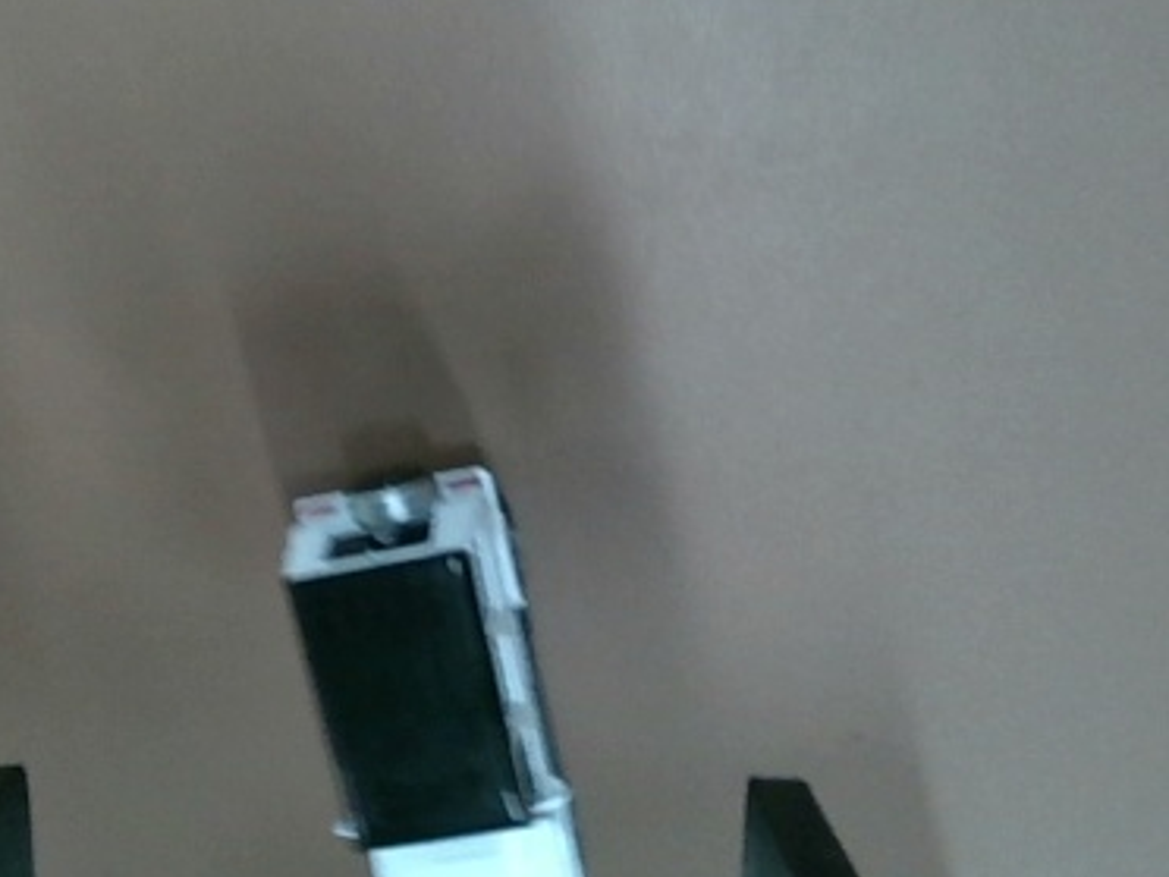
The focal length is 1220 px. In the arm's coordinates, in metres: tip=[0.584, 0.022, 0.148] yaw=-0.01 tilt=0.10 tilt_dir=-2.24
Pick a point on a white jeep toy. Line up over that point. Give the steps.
White jeep toy: at (422, 708)
Where the gripper would land: (453, 550)
Error right in the image ≈ -0.008 m
Error up in the image ≈ -0.037 m
Image right, in the arm's axes = (cos(yaw), sin(yaw)) = (cos(-0.01), sin(-0.01)) = (1.000, -0.010)
Image up, in the arm's axes = (-sin(yaw), cos(yaw)) = (0.010, 1.000)
Move = error right × image right + error up × image up = -0.008 × (1.000, -0.010) + (-0.037) × (0.010, 1.000) = (-0.008, -0.037) m
Target = tip + move = (0.584, 0.022) + (-0.008, -0.037) = (0.576, -0.015) m
Distance to move = √((-0.008)² + (-0.037)²) = 0.038 m
Lined up before the move (within 0.02 m)? 0.038 ≥ 0.02, so no
